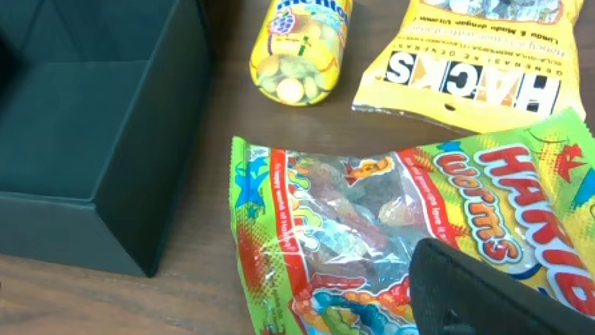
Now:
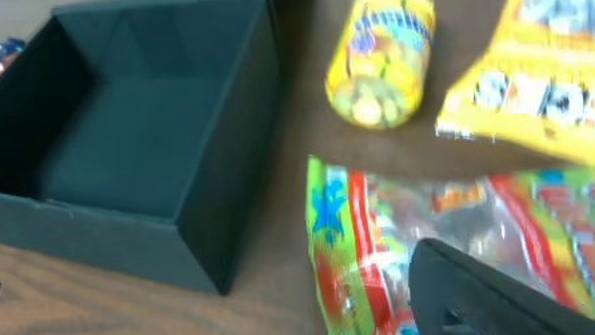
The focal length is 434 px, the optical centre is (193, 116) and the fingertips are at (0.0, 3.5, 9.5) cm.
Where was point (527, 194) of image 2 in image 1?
[428, 162]
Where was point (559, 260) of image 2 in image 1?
[453, 219]
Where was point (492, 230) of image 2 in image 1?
[398, 196]
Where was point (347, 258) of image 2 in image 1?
[268, 230]
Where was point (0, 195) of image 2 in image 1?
out of view
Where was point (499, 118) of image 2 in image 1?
[407, 93]
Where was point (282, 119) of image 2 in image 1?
[209, 100]
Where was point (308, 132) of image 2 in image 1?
[234, 113]
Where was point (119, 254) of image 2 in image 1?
[39, 240]
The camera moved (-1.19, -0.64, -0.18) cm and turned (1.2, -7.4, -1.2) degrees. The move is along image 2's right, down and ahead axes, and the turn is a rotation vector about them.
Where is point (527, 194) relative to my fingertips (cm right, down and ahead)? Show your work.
In image 1: (428, 162)
Lens distortion: small, but there's too little parallax to triangulate reliably
Depth by eye ≈ 21.0 cm
Right of the camera ≈ 16.4 cm
Down from the camera ≈ 3.8 cm
From the fingertips = (right, down, depth) − fingertips = (16.4, 3.8, 21.0) − (0.0, 3.5, 9.5) = (16.4, 0.3, 11.5) cm
If I closed now, would that point be between the fingertips? no
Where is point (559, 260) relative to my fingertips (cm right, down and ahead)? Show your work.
In image 1: (453, 219)
Lens distortion: small, but there's too little parallax to triangulate reliably
Depth by eye ≈ 18.2 cm
Right of the camera ≈ 15.6 cm
Down from the camera ≈ 6.1 cm
From the fingertips = (right, down, depth) − fingertips = (15.6, 6.1, 18.2) − (0.0, 3.5, 9.5) = (15.6, 2.6, 8.7) cm
If I closed now, would that point be between the fingertips? no
